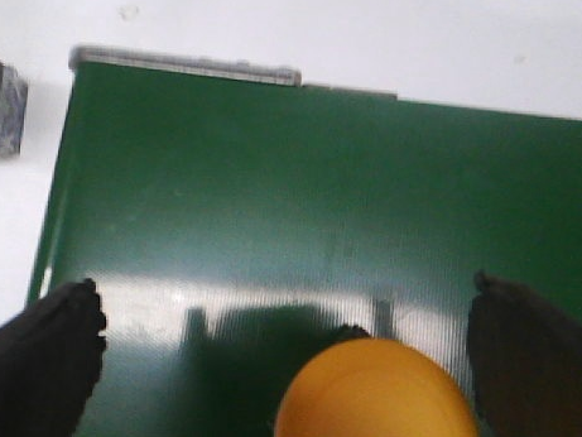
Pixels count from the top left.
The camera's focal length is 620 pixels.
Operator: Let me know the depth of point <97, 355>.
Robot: 11.7cm
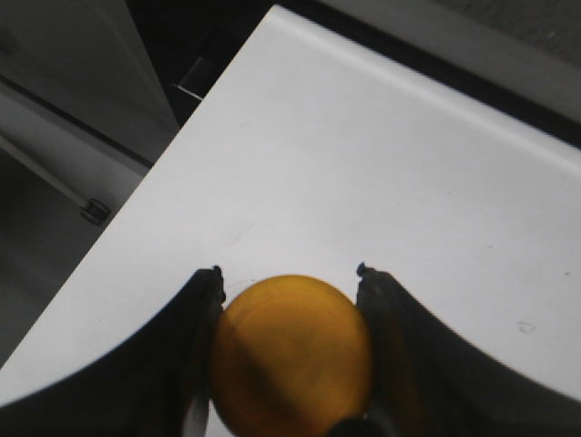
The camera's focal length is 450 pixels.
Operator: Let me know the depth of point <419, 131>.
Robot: 27.7cm
